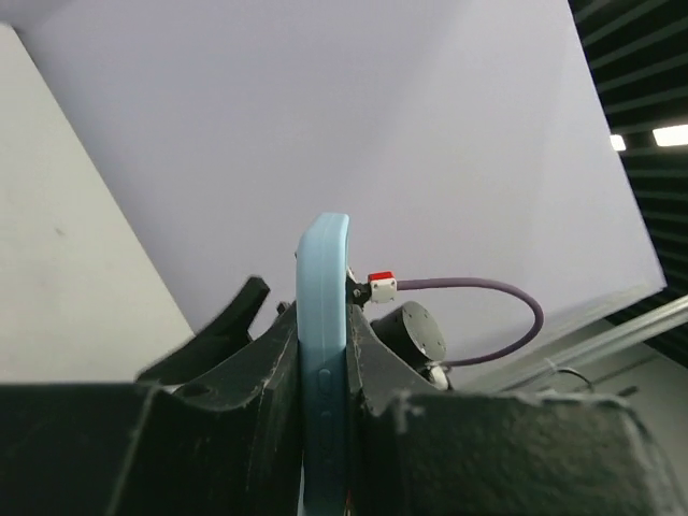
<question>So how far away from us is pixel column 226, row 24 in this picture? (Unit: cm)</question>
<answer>That's 77.7 cm.</answer>
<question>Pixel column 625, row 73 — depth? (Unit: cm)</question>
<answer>Depth: 237.8 cm.</answer>
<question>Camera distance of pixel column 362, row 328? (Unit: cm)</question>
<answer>Depth: 11.5 cm.</answer>
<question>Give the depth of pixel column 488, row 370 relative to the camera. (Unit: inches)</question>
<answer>36.5 in or so.</answer>
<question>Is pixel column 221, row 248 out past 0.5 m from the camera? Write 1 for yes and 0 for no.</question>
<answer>1</answer>
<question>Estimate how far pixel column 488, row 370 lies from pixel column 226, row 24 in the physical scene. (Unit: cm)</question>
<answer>Roughly 88.0 cm in a straight line.</answer>
